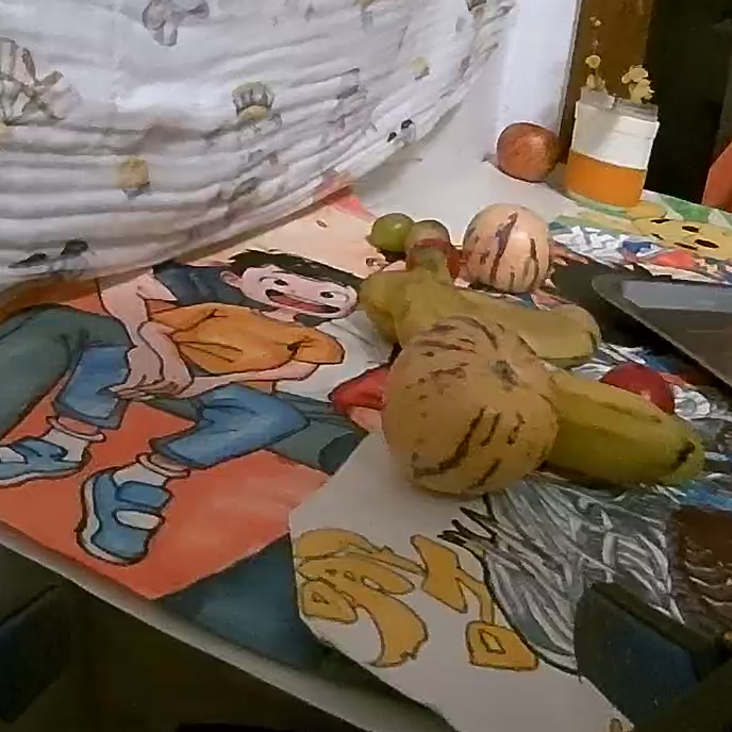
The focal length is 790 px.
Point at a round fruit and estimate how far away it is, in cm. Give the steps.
Position in the image: (506, 244)
Endpoints: (463, 248), (550, 248)
Size in pixels = 550 − 463 = 87 px
True size ≈ 4.8 cm
Distance = focal length × true size ÷ size in pixels = 790 × 4.8 ÷ 87 = 43.6 cm
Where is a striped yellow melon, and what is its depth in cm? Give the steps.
Position in the image: (465, 421)
Endpoints: (443, 319), (488, 490)
Size in pixels = √((488 − 443)² + (490 − 319)²) = 177 px
True size ≈ 5.1 cm
Distance = focal length × true size ÷ size in pixels = 790 × 5.1 ÷ 177 = 22.8 cm
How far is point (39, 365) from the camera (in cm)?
26.7
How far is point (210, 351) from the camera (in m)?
0.304
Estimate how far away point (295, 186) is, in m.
0.420
